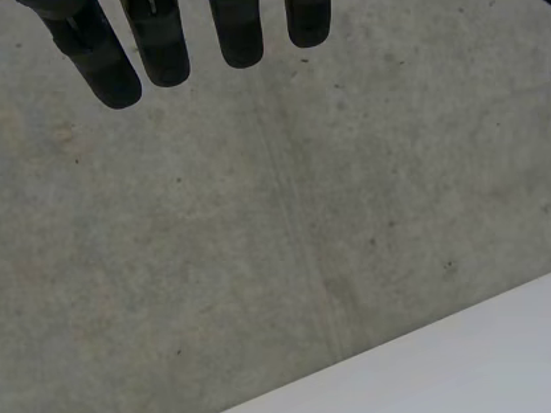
[INFO] point (298, 256) observed depth: 0.733 meters
[INFO] measured depth of point (196, 187): 0.703 meters
[INFO] point (36, 82) camera range: 0.663 meters
